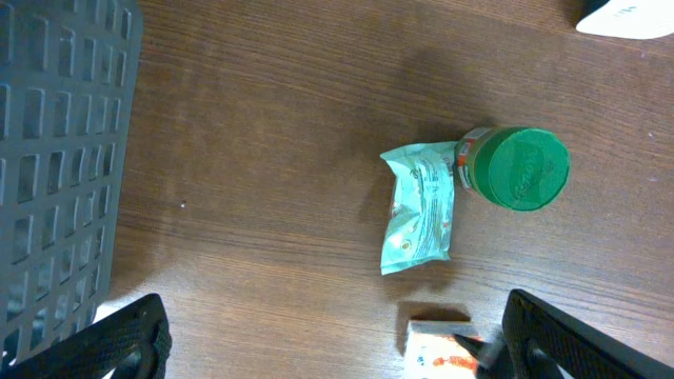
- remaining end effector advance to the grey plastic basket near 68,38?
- 16.2 centimetres
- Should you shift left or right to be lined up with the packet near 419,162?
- right
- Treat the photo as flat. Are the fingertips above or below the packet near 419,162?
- below
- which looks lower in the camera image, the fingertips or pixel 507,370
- pixel 507,370
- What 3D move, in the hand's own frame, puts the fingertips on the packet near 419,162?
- right: 7.1 centimetres; down: 3.7 centimetres; forward: 20.7 centimetres
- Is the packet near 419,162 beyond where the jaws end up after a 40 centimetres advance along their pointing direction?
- no
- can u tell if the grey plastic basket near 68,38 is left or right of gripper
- left
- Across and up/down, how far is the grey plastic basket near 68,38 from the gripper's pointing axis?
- left: 16.9 centimetres; up: 6.4 centimetres
